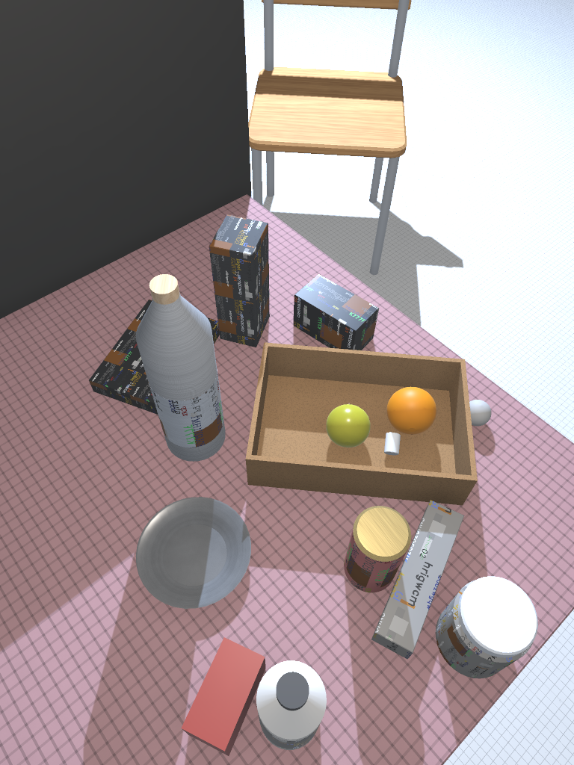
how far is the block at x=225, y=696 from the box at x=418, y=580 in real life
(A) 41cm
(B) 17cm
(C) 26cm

C

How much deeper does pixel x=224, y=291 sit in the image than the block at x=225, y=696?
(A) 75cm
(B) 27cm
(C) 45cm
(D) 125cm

B

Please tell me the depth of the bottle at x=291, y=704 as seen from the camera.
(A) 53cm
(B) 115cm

A

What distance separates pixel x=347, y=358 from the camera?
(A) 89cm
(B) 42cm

A

